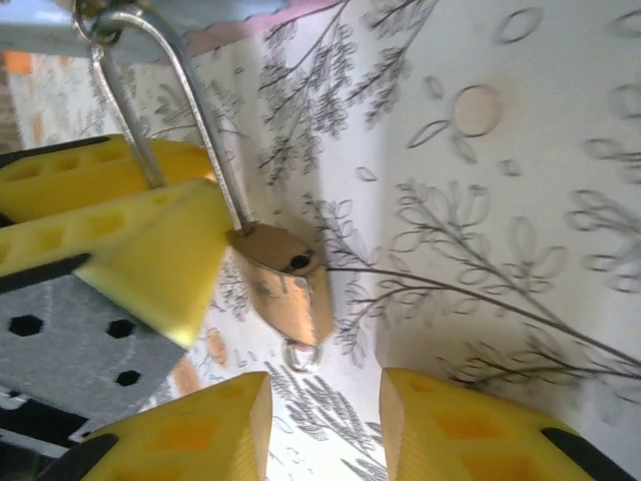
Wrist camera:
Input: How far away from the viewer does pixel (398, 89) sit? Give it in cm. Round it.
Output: 8 cm
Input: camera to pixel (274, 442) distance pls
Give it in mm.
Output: 148 mm
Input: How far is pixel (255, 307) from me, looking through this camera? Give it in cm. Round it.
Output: 11 cm
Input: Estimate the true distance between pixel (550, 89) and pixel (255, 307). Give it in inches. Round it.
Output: 3 in
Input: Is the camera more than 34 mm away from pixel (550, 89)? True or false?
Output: true
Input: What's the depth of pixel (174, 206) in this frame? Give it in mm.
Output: 92 mm
